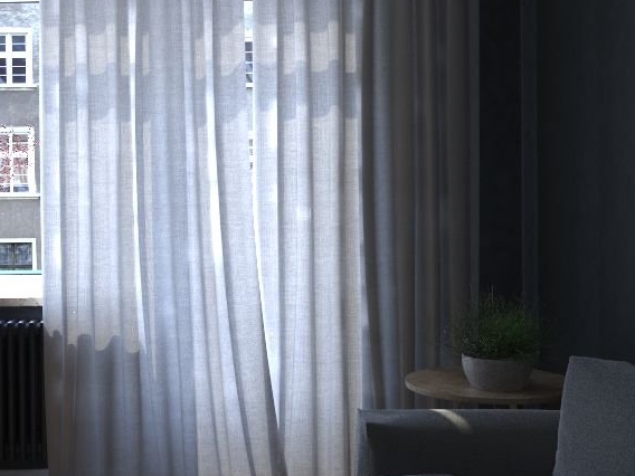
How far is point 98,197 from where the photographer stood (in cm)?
402

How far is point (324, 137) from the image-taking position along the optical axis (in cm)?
411

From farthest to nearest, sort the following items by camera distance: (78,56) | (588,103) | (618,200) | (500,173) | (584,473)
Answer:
(500,173)
(78,56)
(588,103)
(618,200)
(584,473)

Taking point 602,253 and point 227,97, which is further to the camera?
point 227,97

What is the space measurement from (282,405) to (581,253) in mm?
1339

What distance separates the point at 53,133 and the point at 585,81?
2.09 metres

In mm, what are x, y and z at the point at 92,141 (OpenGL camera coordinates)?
(-926, 397, -4004)

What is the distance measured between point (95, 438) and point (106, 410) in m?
0.13

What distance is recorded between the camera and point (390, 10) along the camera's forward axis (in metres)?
4.15

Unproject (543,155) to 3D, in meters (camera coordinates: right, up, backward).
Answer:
(0.92, 0.34, -4.14)

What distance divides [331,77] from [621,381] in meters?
1.90

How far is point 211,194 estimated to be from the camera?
13.4 ft

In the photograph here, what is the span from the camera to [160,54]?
4.06 metres

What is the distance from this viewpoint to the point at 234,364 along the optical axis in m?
4.08

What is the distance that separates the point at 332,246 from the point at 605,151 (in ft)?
3.89

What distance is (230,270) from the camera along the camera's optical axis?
13.3 feet

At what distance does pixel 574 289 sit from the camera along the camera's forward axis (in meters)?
3.84

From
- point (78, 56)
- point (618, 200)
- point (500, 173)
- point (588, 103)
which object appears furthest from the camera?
point (500, 173)

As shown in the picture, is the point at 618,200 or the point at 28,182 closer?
the point at 618,200

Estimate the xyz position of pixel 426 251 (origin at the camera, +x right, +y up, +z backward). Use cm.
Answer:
(45, -6, -419)

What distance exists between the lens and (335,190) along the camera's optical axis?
417cm

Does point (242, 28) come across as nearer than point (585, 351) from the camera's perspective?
No

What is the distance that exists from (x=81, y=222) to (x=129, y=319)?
448 mm
